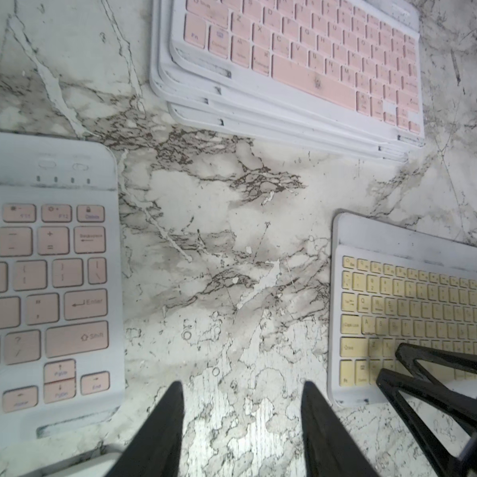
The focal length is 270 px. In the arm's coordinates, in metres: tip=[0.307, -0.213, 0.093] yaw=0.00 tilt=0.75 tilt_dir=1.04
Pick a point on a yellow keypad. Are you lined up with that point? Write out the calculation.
Yellow keypad: pixel (397, 309)
Spot straight below the gripper: (184, 348)
Gap right in the picture ~ 0.195 m
Gap up in the picture ~ 0.016 m
Picture right, in the arm's axes = (cos(yaw), sin(yaw)) = (cos(0.00), sin(0.00)) = (1.000, 0.000)
Picture up, in the arm's axes = (-sin(yaw), cos(yaw)) = (0.000, 1.000)
Move = gap right * picture right + gap up * picture up = 0.195 * (1.000, 0.000) + 0.016 * (0.000, 1.000) = (0.195, 0.016) m
Goal = tip + move = (0.307, -0.213) + (0.195, 0.016) = (0.502, -0.197) m
Length of the move = sqrt(0.195**2 + 0.016**2) = 0.196 m
Lined up (within 0.02 m)? 0.196 >= 0.02, so no
